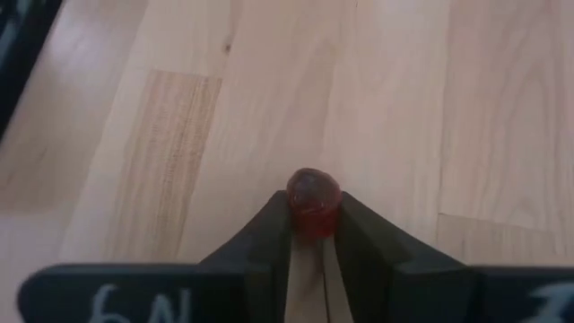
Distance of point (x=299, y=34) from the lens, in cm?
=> 12.0 cm.
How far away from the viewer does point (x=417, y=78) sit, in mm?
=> 111 mm.
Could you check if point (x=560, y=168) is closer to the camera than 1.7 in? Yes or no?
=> No.
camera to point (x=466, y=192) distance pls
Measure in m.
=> 0.100 m.
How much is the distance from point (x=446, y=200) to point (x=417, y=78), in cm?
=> 4.7 cm.
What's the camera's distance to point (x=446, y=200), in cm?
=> 10.0 cm.
